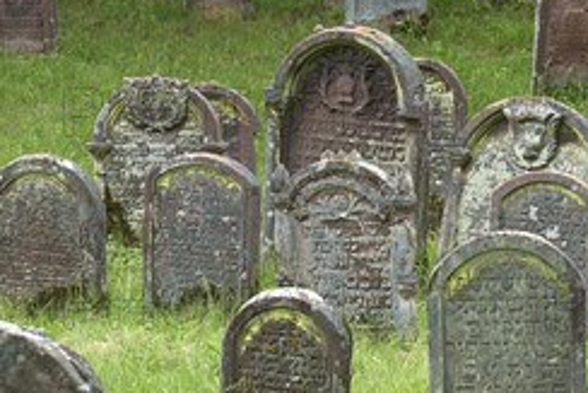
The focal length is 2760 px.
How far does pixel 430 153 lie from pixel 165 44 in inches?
252

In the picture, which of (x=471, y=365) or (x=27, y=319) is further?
(x=27, y=319)

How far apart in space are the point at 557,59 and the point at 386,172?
536cm

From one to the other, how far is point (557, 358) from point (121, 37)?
11336 mm

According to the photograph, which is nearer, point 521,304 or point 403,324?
point 521,304

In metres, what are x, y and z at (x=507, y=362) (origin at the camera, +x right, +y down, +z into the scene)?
(0.83, 0.64, 10.67)

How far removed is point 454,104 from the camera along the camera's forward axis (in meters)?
15.5

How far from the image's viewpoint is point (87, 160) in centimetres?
1759

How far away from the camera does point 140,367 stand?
1226cm

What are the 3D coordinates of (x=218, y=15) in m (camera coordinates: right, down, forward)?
(-0.61, -1.46, 22.21)

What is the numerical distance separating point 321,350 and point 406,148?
3292mm

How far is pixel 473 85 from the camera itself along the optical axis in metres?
19.5

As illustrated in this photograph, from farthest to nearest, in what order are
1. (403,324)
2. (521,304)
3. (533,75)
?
(533,75), (403,324), (521,304)

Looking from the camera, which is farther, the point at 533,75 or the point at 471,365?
the point at 533,75

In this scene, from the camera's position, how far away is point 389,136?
13.9m

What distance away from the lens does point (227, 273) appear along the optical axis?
13425 millimetres

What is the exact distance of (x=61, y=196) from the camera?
13.4m

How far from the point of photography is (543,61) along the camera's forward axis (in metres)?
18.9

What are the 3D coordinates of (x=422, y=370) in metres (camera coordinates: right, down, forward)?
(0.57, 0.77, 12.23)

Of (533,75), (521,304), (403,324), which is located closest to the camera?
(521,304)

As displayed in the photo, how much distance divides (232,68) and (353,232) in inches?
294

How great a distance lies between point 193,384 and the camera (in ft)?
39.0

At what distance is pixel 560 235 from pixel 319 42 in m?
1.68
